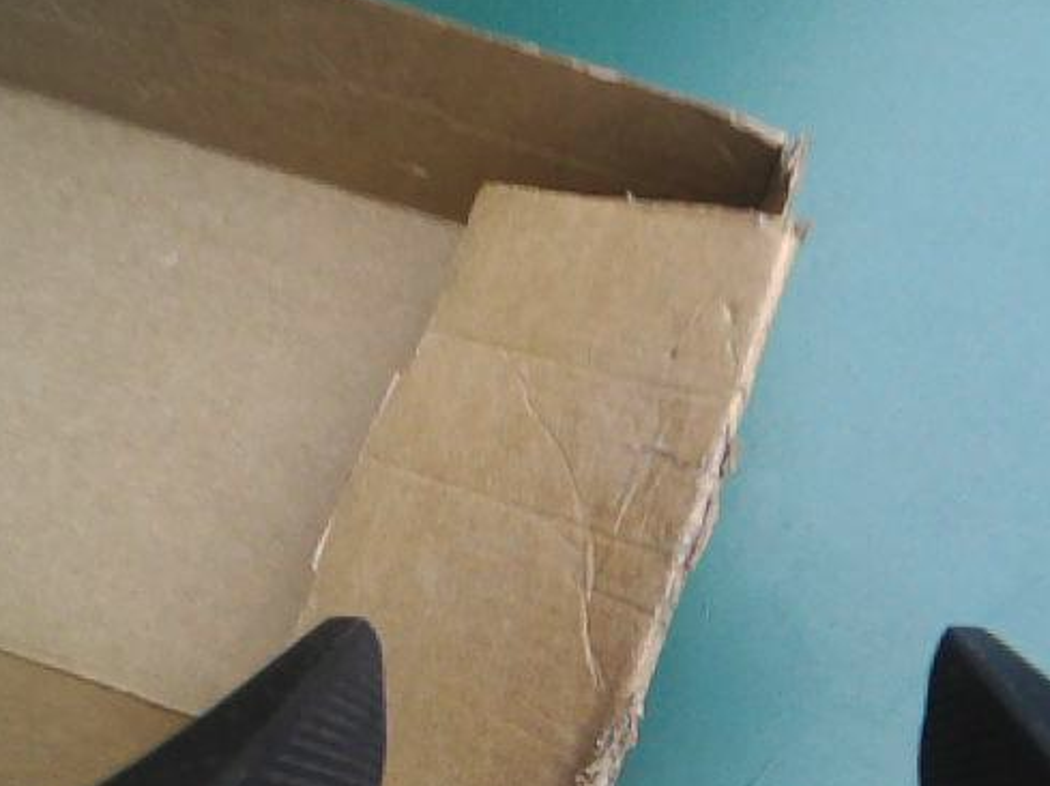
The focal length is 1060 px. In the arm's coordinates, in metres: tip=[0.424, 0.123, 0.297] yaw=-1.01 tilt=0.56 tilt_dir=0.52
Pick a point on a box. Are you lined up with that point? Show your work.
Box: at (366, 306)
Where the gripper would land: (631, 667)
Error right in the image ≈ -0.084 m
Error up in the image ≈ 0.107 m
Image right, in the arm's axes = (cos(yaw), sin(yaw)) = (cos(-1.01), sin(-1.01)) = (0.532, -0.847)
Image up, in the arm's axes = (-sin(yaw), cos(yaw)) = (0.847, 0.532)
Move = error right * image right + error up * image up = -0.084 * (0.532, -0.847) + 0.107 * (0.847, 0.532) = (0.046, 0.128) m
Goal = tip + move = (0.424, 0.123) + (0.046, 0.128) = (0.470, 0.251) m
Distance to move = sqrt(0.046^2 + 0.128^2) = 0.136 m
Lined up (within 0.02 m)? 0.136 >= 0.02, so no
